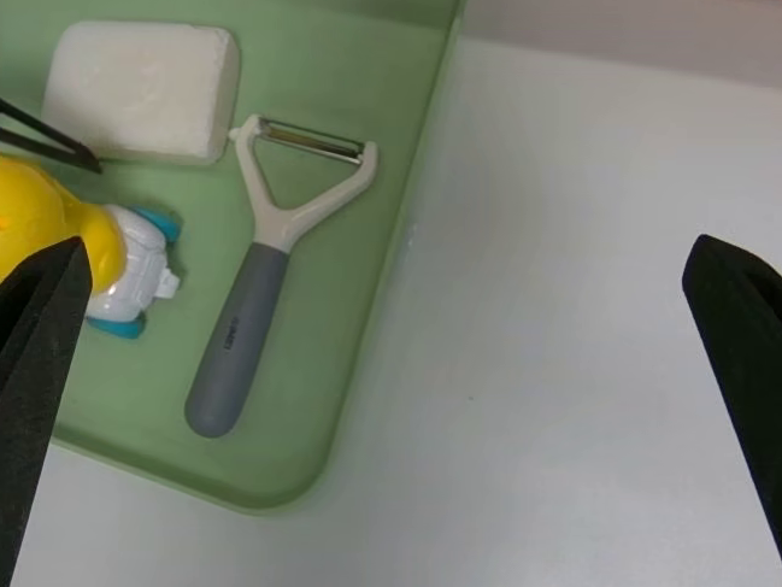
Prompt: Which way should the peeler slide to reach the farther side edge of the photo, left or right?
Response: Right

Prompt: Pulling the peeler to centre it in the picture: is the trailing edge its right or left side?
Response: Left

